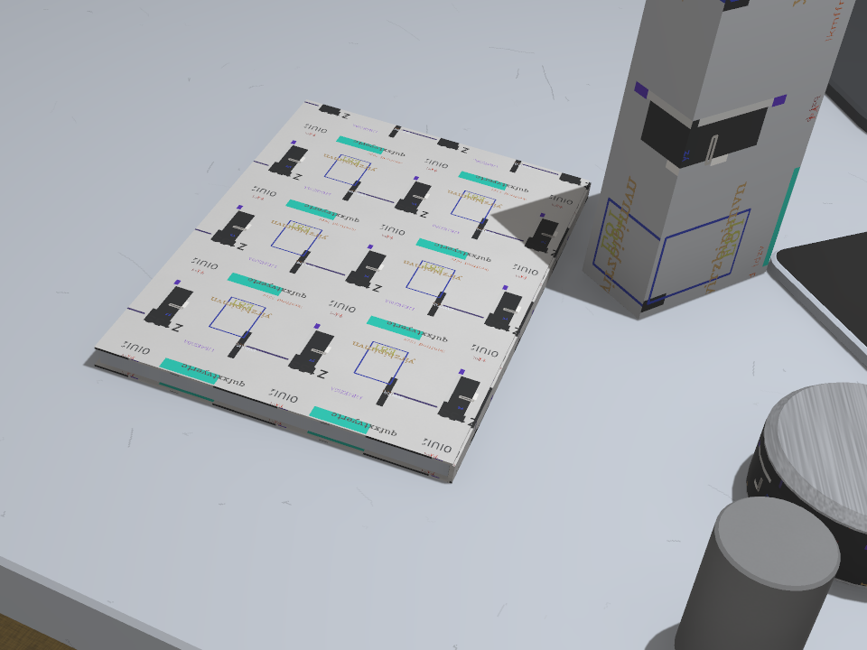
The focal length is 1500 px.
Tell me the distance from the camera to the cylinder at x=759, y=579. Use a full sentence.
The photo places the cylinder at x=759, y=579 at a depth of 18.5 inches.
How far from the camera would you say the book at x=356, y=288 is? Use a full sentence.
The distance between the lens and the book at x=356, y=288 is 25.2 inches.
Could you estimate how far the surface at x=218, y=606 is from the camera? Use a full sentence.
The depth at the surface at x=218, y=606 is 20.0 inches.
